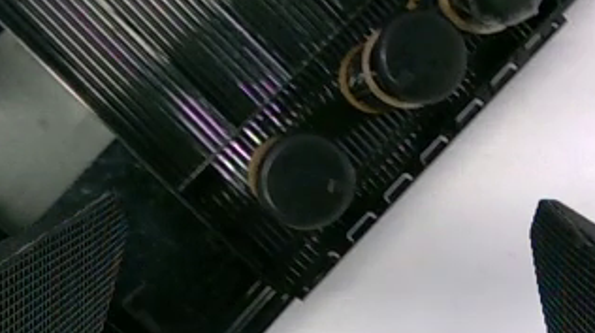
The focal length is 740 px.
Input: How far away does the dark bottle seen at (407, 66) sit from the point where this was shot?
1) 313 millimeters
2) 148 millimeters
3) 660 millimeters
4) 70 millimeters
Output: 1
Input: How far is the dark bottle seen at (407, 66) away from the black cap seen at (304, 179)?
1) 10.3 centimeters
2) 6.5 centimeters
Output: 2
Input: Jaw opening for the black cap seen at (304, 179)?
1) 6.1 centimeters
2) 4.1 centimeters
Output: 2
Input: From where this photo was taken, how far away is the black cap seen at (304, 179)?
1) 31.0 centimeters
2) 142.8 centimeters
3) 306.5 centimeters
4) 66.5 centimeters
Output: 1
